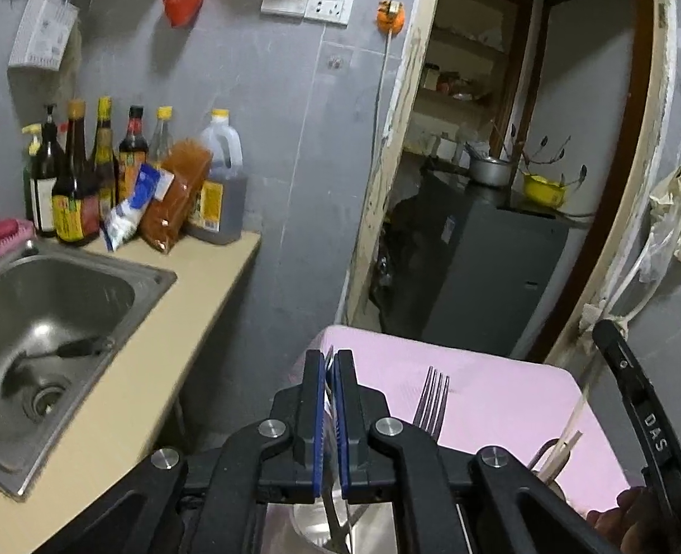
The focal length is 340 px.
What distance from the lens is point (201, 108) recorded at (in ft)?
1.933

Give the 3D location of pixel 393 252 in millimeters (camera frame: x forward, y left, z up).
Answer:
(1780, -274, 127)

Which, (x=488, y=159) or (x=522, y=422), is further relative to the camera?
(x=488, y=159)

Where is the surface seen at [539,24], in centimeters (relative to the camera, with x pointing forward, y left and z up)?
(130.0, -114.2, 140.4)

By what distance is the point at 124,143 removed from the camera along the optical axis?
1.832 feet

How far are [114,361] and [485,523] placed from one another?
39.2cm

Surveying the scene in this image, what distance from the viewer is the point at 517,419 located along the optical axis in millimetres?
394

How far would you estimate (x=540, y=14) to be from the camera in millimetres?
1266

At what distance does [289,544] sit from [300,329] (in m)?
0.692

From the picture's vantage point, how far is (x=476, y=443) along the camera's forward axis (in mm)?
348

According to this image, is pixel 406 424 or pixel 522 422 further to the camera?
pixel 522 422

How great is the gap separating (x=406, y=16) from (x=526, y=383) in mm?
685

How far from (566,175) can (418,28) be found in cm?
105.2

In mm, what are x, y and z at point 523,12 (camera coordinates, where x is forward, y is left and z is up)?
(1327, -1080, 1512)

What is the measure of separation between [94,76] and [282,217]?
0.567 meters

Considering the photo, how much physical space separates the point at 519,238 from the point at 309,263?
0.801m

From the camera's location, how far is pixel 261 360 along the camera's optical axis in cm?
88.0

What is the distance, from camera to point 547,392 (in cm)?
45.9

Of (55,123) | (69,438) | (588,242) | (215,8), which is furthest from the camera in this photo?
(588,242)

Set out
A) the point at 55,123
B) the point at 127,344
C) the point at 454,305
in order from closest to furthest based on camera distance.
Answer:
the point at 127,344, the point at 55,123, the point at 454,305

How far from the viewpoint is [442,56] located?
5.327 feet

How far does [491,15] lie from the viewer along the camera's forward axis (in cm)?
144.9

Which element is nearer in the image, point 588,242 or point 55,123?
point 55,123
